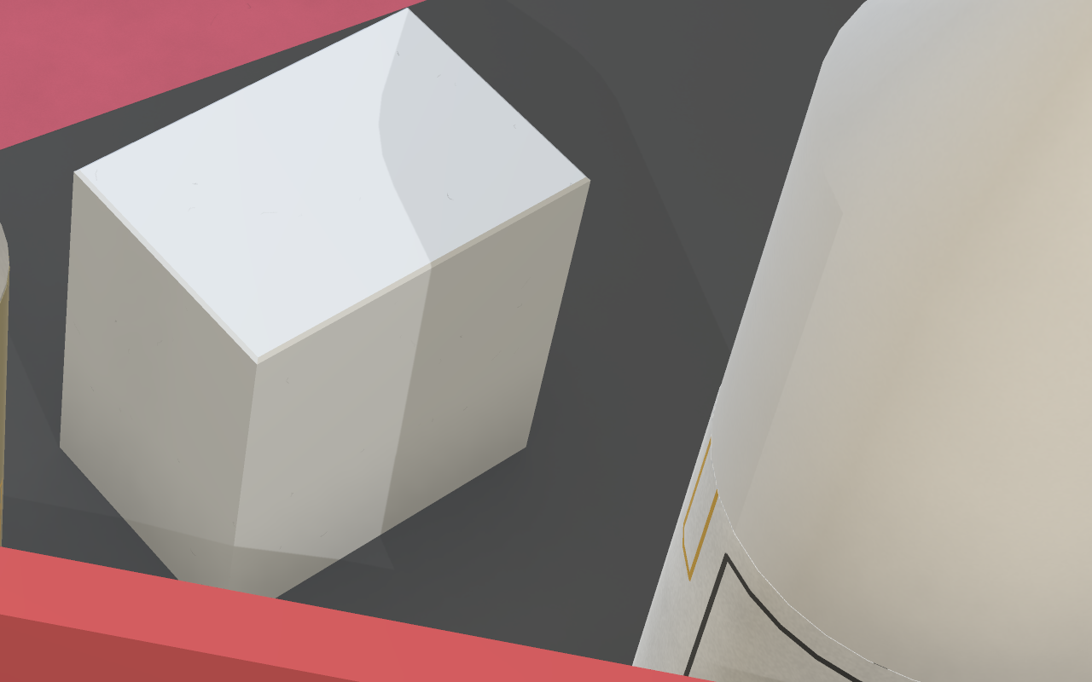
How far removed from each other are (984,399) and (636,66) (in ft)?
1.182

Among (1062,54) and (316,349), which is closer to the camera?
(1062,54)

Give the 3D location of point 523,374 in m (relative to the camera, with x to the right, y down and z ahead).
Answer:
(-0.005, 0.007, 0.666)

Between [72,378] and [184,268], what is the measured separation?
2.75 inches

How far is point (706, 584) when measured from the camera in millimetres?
506

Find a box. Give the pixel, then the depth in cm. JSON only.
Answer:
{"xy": [313, 307], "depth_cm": 59.1}

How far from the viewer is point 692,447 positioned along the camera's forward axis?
701 millimetres

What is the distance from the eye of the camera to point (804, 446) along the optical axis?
18.18 inches

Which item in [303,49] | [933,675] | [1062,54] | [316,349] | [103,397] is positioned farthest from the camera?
[303,49]

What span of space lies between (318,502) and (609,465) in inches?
3.27

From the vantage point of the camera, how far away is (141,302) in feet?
1.993

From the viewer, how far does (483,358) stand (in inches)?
25.45

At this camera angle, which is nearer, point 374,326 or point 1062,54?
point 1062,54

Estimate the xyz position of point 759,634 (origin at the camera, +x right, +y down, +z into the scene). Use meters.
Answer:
(0.035, 0.048, 0.494)

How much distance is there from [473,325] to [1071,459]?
0.221 m

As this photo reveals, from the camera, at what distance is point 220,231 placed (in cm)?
59.9

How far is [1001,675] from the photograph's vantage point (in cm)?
47.4

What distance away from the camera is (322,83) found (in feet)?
2.064
